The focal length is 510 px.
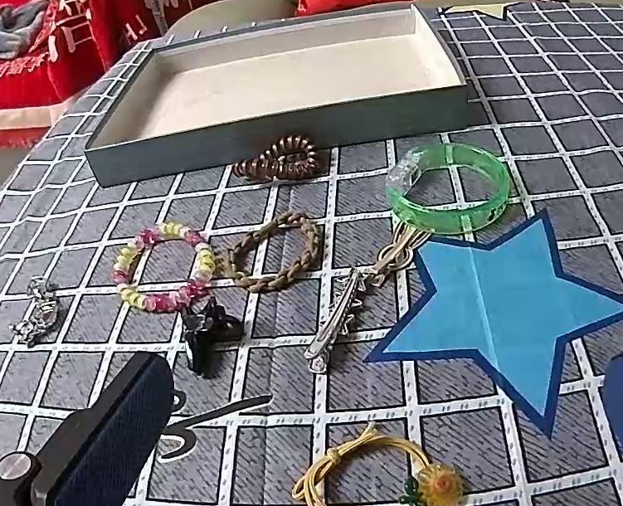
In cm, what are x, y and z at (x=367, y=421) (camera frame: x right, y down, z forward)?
(2.2, 7.1, 20.6)

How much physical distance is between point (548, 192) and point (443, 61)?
16.6 centimetres

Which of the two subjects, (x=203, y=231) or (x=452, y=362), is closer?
(x=452, y=362)

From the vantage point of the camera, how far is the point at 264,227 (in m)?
0.30

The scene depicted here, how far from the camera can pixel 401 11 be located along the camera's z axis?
47.9 cm

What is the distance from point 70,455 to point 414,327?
7.23 inches

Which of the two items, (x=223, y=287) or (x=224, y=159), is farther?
(x=224, y=159)

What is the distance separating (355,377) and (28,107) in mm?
1169

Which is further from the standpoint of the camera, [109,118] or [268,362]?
[109,118]

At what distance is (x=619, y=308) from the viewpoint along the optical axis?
0.21m

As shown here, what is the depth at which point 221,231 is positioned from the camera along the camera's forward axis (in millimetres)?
314

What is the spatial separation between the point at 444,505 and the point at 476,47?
426mm

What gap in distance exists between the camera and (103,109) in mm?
510

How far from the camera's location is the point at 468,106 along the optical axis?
1.109ft

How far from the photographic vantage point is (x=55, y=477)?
0.231 feet

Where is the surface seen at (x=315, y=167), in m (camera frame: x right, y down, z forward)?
(0.002, -0.057, 0.337)

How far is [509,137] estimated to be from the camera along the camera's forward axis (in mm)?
332

